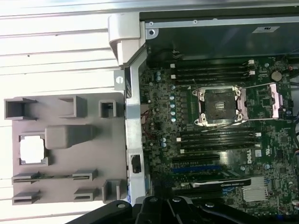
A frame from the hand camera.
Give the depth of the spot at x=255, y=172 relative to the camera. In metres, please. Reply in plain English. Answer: Somewhere near 0.358 metres.
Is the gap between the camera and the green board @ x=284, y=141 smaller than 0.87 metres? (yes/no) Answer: yes
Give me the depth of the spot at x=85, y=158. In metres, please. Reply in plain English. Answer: Roughly 0.362 metres.
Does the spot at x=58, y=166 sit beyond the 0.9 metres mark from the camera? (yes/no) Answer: no
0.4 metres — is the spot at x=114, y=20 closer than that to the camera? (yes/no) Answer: yes
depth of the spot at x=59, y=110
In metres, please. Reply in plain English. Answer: Approximately 0.366 metres.
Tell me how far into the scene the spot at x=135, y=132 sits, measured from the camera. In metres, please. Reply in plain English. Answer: It's 0.206 metres away.
